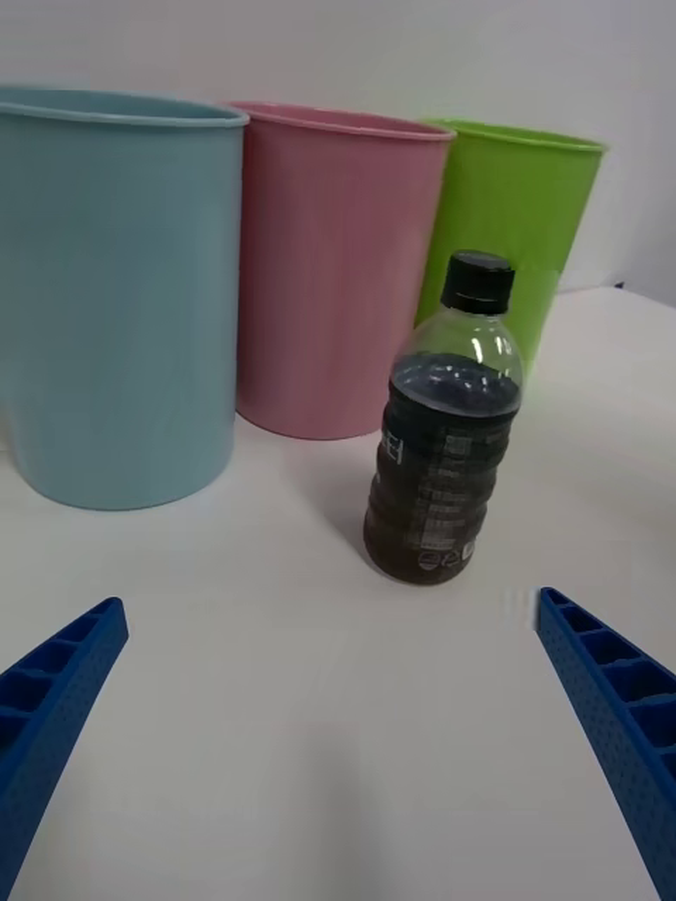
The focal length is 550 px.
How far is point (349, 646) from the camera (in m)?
0.285
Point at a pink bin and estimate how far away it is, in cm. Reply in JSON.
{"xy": [337, 235], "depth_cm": 35.6}
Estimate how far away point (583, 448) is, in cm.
48.0
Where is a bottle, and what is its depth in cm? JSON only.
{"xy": [451, 408], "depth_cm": 26.1}
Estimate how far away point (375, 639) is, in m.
0.290
